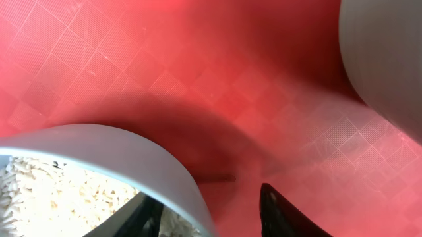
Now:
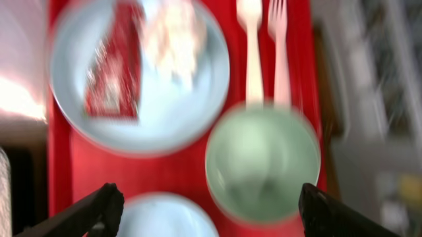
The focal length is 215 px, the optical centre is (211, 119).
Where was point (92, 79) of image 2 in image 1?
out of view
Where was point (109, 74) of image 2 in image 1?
out of view
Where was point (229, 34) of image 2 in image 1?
out of view
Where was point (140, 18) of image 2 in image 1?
out of view
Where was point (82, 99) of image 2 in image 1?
out of view
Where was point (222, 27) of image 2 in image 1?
out of view
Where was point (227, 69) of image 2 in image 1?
out of view
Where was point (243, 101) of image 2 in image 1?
out of view
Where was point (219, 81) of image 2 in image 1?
out of view
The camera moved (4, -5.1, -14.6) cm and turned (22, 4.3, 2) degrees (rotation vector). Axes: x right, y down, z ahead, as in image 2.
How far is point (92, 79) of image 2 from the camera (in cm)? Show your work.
Same point in image 1: out of view, so can't triangulate
Depth by eye ~ 22.3 cm
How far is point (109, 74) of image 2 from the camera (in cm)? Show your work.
Same point in image 1: out of view, so can't triangulate
Depth by eye ~ 22.3 cm
